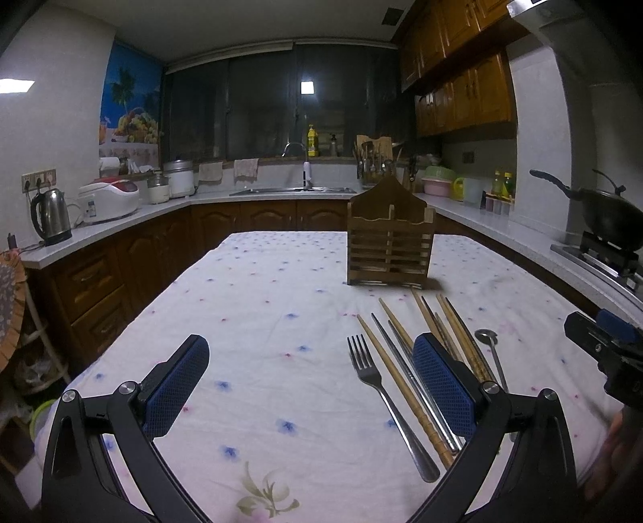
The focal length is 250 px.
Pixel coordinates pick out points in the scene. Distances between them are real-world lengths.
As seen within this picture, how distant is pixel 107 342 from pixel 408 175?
6.882 ft

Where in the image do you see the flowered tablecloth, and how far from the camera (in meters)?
(257, 306), 0.352 meters

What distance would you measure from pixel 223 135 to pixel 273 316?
2172mm

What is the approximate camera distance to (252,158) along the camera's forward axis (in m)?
1.85

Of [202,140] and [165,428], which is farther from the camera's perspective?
[202,140]

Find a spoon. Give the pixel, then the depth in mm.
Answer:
(491, 341), 245 mm

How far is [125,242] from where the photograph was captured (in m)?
0.89

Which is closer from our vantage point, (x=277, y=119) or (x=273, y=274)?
(x=273, y=274)

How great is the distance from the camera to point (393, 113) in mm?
1796

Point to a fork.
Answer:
[380, 392]

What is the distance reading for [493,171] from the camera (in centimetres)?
117.4

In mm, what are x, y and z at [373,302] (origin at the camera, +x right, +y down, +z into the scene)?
(96, 57, 362)

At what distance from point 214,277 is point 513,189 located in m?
1.45

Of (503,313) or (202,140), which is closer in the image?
(503,313)

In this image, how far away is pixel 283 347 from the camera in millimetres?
268

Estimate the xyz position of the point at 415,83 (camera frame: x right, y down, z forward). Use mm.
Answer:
(800, -1363, 1382)

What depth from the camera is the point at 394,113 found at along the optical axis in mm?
1798

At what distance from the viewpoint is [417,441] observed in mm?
145

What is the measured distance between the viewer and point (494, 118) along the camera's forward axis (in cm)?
76.7

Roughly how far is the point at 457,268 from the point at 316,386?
1.392 feet

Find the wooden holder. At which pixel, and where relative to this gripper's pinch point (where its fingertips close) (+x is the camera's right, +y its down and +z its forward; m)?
(389,252), offset (0.130, -0.055, 0.260)
